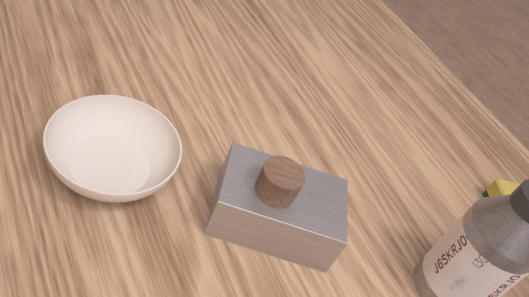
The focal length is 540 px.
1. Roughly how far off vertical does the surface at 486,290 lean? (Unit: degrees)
0 deg
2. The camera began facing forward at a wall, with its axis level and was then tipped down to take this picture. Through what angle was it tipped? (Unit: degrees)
42 deg
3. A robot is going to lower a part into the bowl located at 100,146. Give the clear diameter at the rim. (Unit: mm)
96 millimeters
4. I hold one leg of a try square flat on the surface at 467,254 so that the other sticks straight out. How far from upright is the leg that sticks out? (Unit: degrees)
90 deg
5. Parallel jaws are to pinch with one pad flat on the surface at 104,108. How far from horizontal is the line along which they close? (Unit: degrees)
28 deg
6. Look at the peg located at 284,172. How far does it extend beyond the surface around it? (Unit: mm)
22 millimeters
